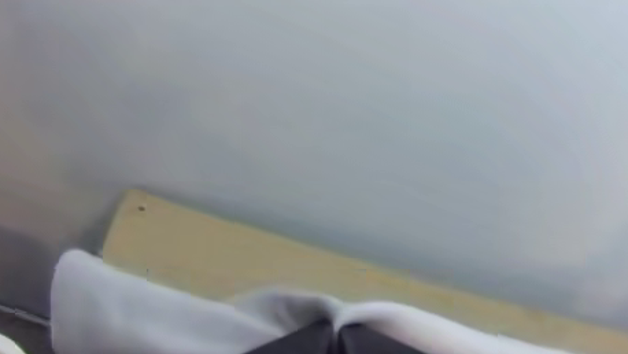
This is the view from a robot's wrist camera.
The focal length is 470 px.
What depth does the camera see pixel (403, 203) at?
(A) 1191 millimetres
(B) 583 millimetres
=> (B)
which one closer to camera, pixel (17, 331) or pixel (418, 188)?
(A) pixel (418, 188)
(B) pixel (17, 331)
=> (A)
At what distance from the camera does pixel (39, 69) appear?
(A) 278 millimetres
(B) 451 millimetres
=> (B)
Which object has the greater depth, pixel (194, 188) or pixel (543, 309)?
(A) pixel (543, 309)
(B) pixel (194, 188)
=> (A)
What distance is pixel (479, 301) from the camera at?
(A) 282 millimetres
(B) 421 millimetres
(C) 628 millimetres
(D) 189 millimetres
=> (C)
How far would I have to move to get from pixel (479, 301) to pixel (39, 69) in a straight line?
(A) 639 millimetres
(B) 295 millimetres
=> (A)
